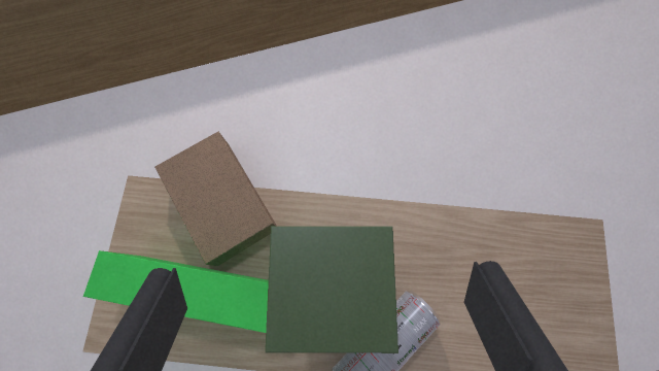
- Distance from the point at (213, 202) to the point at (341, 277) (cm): 26.9 centimetres
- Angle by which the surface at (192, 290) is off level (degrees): 0 degrees
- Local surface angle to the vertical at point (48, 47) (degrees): 0 degrees
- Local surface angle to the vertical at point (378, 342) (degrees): 90 degrees
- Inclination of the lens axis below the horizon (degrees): 75 degrees
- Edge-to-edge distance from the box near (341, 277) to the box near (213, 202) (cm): 4.7 centimetres
